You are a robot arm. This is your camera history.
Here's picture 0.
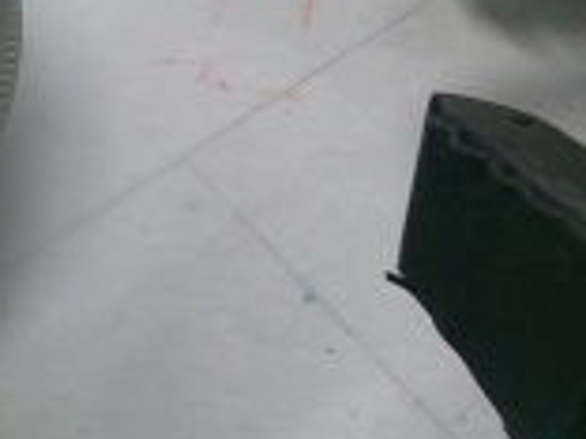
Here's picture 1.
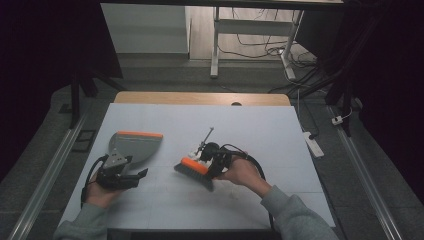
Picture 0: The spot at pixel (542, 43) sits 225 millimeters from the camera.
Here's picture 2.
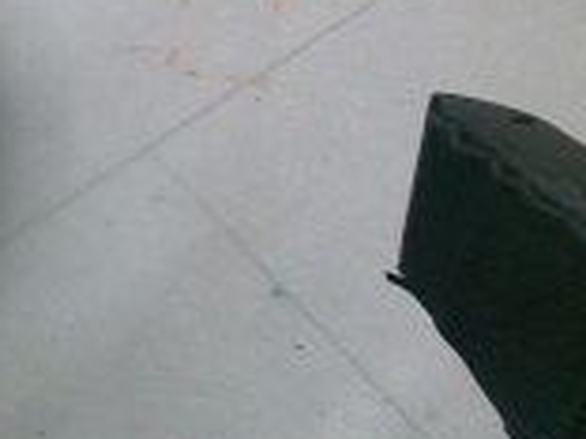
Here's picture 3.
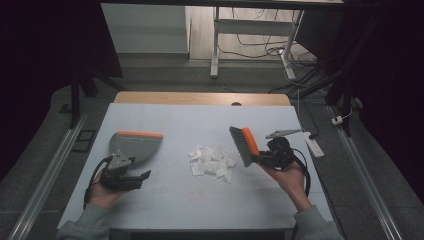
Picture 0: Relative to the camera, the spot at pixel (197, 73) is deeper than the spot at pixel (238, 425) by 42 millimeters.
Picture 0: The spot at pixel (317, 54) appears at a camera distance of 210 millimeters.
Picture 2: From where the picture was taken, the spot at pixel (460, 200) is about 104 millimeters away.
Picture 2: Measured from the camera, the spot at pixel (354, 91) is 196 millimeters away.
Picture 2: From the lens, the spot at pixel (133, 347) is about 155 millimeters away.
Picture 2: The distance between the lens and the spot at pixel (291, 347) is 162 millimeters.
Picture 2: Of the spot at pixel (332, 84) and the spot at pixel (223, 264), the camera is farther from the spot at pixel (332, 84).
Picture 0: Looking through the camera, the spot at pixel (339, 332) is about 173 millimeters away.
